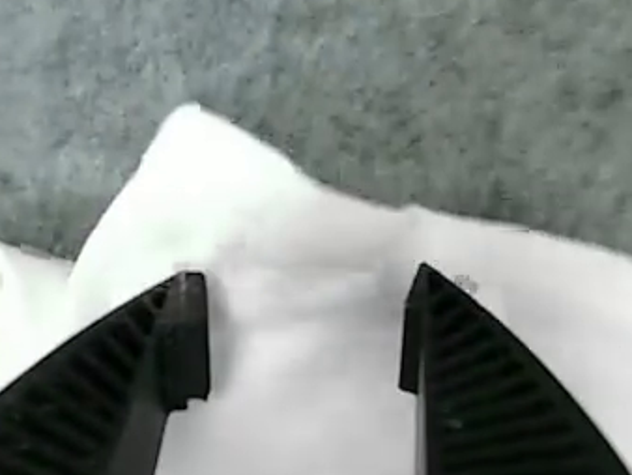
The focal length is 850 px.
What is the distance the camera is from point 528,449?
3.72 inches

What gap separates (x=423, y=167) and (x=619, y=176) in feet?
0.107

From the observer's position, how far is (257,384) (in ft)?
0.436

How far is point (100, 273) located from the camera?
12.4cm

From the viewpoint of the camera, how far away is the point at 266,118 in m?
0.126

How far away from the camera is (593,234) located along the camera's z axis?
14.4 centimetres

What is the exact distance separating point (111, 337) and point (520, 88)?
72 millimetres

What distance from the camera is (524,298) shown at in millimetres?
139

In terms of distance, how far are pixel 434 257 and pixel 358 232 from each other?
0.042 feet

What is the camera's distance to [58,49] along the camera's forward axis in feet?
0.381

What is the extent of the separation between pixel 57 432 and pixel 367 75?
67 millimetres

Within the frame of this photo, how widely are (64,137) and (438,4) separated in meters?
0.058

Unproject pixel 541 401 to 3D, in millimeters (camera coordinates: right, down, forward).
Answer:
(26, 18, 103)

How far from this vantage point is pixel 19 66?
0.116 metres

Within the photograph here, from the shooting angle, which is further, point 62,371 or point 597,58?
point 597,58

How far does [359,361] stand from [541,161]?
43 mm

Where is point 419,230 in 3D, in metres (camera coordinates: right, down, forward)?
(0.016, -0.001, 0.133)

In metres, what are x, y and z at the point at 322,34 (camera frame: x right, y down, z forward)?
(0.001, -0.030, 0.123)

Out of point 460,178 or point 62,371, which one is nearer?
point 62,371

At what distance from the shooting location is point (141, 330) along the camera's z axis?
116 mm

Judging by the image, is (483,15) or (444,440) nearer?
(444,440)
